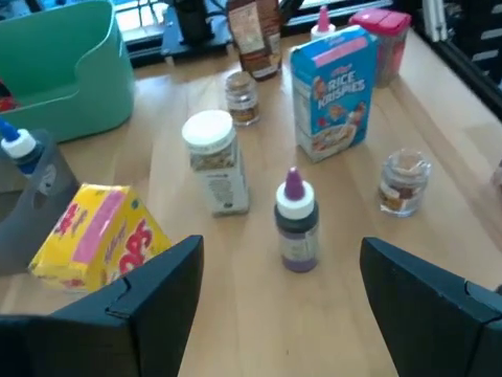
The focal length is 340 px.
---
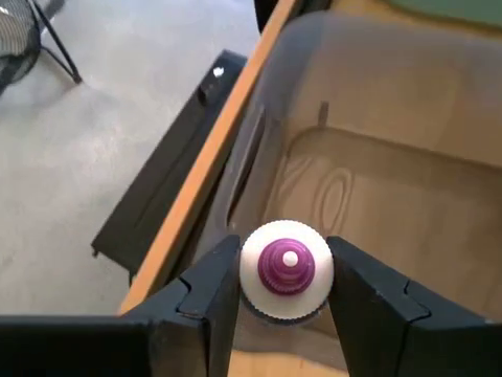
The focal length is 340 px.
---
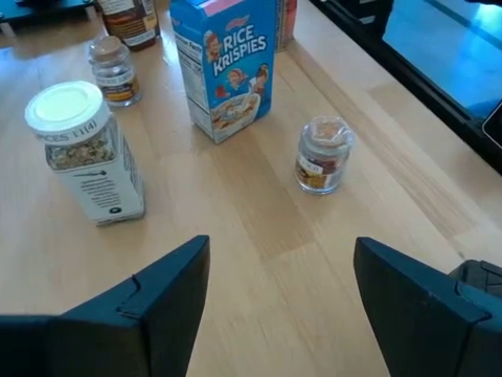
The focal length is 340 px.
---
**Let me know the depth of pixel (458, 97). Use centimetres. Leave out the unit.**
160.2

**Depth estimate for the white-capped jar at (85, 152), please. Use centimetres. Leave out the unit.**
20.5

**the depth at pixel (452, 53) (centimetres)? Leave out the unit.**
181.8

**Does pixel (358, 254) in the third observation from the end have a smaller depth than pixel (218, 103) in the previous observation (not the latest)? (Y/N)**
Y

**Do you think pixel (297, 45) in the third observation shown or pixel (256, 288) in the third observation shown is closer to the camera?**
pixel (256, 288) in the third observation shown

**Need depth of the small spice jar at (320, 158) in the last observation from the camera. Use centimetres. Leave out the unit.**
25.9

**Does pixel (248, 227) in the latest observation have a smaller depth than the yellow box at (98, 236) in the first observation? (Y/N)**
N

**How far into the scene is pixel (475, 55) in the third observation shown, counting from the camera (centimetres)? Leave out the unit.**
180.3

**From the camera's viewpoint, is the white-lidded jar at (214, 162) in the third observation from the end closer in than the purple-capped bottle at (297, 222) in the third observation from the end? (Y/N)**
N

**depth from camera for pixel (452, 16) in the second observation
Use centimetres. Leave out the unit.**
22.9

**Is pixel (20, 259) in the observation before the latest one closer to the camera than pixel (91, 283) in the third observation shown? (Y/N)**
N

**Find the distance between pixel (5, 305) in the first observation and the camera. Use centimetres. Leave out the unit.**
33.5

